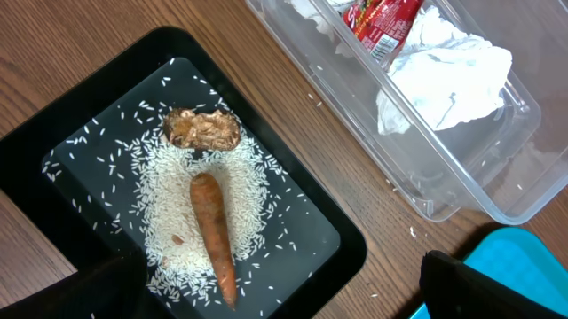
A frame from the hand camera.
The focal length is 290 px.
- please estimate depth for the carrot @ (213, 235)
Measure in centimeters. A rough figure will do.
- About 25 centimeters.
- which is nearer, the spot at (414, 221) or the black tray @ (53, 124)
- The black tray @ (53, 124).
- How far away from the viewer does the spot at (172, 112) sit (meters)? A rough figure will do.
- About 0.26 meters.
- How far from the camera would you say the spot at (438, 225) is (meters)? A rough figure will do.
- About 0.31 meters.
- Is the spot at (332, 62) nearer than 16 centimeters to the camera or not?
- No.
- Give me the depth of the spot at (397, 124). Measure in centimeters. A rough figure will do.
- About 29 centimeters.
